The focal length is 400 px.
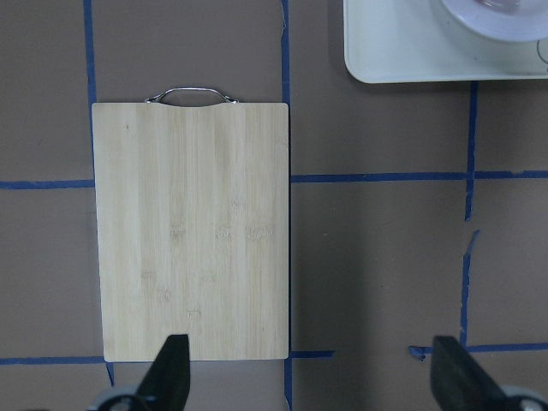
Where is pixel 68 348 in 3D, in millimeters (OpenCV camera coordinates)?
(-281, 192, 536)

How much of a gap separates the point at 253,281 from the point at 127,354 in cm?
19.5

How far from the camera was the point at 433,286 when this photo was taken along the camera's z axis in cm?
53.5

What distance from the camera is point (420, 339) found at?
54.4 centimetres

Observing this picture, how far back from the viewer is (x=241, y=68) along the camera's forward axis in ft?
1.64

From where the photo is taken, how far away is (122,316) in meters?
0.52

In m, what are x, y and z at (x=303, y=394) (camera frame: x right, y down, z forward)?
(0.038, 0.260, 0.550)

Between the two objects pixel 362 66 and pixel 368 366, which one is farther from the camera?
pixel 368 366

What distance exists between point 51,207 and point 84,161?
7.5cm

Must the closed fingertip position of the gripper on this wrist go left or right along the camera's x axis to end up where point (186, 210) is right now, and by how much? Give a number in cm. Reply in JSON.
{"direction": "left", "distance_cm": 12.8}

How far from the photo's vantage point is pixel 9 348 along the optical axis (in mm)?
534

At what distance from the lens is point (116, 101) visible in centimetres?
50.1

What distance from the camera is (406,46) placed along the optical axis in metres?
0.50

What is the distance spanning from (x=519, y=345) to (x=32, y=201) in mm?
683

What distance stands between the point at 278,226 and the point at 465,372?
39.9 centimetres

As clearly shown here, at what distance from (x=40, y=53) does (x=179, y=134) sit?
19.8 cm

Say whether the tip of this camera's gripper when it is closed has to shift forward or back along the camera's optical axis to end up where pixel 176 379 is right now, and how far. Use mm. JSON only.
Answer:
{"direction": "back", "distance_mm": 31}

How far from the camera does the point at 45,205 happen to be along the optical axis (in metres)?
0.51

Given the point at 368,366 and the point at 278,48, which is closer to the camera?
the point at 278,48

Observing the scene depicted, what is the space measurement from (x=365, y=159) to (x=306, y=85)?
0.12 metres

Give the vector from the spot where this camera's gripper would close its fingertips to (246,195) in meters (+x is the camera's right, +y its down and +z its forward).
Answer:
(-0.051, -0.072, 0.350)

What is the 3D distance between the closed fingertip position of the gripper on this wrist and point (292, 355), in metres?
0.41

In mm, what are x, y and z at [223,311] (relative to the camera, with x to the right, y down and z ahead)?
(-69, 138, 524)

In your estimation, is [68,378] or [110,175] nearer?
[110,175]

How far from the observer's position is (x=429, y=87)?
0.51 meters
